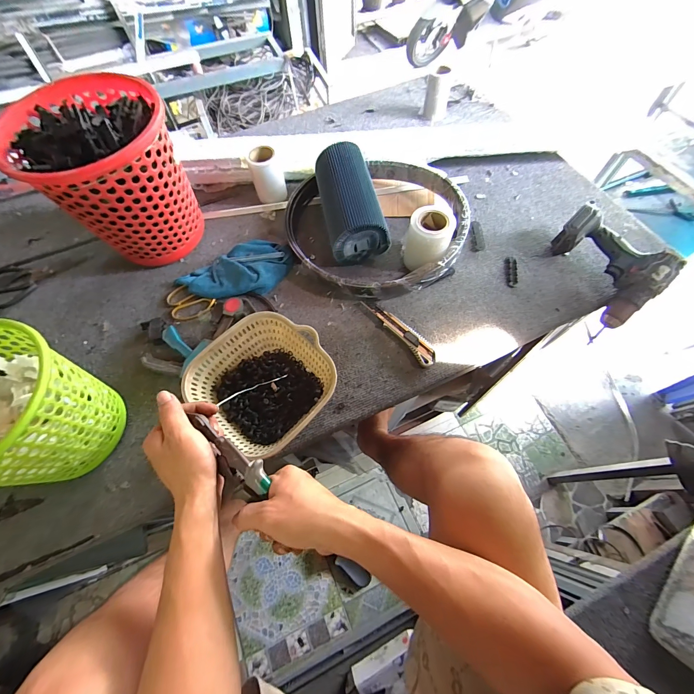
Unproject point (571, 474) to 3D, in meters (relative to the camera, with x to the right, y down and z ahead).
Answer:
(0.996, 0.565, 1.379)

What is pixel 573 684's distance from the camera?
9.13 inches

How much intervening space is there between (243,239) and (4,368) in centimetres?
45.8

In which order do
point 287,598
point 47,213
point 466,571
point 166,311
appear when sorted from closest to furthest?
point 466,571, point 166,311, point 47,213, point 287,598

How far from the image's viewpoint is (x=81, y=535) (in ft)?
1.506

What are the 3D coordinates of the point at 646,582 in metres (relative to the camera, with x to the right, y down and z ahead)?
(0.482, 0.379, 0.500)

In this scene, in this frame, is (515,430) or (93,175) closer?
(93,175)

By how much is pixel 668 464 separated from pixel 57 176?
1528 mm

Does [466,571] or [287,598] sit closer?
[466,571]

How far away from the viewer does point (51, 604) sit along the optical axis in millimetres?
1138

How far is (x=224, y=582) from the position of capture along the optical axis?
31.7cm

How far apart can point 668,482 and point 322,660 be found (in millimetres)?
1605

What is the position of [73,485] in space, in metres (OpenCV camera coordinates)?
(-0.426, 0.215, 0.483)

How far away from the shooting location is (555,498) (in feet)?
4.738

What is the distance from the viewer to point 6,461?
35.2 cm

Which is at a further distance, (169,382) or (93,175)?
(169,382)

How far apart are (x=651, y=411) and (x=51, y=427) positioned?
2.503 metres

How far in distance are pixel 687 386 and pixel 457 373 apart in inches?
80.98

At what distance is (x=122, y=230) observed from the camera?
55.6 cm

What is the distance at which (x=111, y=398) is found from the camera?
0.495 m

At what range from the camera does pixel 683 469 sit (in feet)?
2.791

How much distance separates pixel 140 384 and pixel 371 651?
1279mm

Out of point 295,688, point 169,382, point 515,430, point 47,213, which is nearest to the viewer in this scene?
point 169,382
